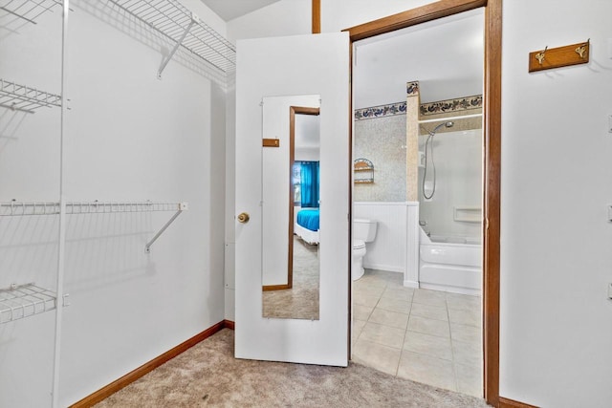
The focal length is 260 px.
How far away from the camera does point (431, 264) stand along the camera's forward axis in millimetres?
3080

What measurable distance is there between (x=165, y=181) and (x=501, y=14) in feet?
6.67

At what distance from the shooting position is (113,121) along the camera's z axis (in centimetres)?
138

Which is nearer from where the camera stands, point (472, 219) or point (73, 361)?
point (73, 361)

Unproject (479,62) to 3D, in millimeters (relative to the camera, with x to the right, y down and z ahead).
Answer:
(1898, -1548, 2885)

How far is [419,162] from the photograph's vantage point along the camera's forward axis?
11.4 ft

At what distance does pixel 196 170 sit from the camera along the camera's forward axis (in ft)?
6.16

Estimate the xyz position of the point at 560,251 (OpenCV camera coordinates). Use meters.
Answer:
(1.15, 0.21, 1.19)

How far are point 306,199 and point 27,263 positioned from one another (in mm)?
1308

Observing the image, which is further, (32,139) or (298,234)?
(298,234)

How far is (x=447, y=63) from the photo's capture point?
2.93 meters

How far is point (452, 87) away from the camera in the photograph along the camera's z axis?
11.6ft

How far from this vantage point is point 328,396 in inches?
53.8

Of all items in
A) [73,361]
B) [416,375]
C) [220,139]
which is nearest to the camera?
[73,361]

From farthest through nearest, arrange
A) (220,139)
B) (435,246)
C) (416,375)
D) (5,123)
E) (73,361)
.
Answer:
1. (435,246)
2. (220,139)
3. (416,375)
4. (73,361)
5. (5,123)

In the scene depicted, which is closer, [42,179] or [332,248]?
[42,179]

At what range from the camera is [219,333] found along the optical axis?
6.63 feet

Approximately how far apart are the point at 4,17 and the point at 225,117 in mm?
1211

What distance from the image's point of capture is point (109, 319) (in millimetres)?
1358

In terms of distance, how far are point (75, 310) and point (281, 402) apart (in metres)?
1.07

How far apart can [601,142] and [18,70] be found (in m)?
2.42

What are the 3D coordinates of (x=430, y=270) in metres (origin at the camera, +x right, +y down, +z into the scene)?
(1.45, 0.78, 3.07)

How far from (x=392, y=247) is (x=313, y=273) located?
2.41 m
